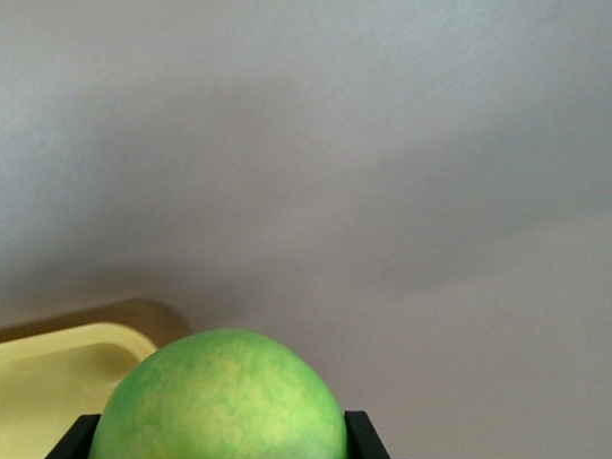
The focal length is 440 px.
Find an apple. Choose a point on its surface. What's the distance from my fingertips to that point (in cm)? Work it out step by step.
Where the fingertips would meet: pixel (223, 423), depth ≈ 16.4 cm
Apple: pixel (221, 434), depth ≈ 11.0 cm
Ahead = object depth - fingertip depth = 11.0 - 16.4 = -5.4 cm
Right of the fingertips ≈ 0.3 cm
Down from the fingertips ≈ -1.7 cm
Distance = √(ahead² + right² + down²) = √((-5.4)² + 0.3² + (-1.7)²) = 5.7 cm
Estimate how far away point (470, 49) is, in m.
0.237
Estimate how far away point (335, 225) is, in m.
0.280
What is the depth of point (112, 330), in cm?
28.0
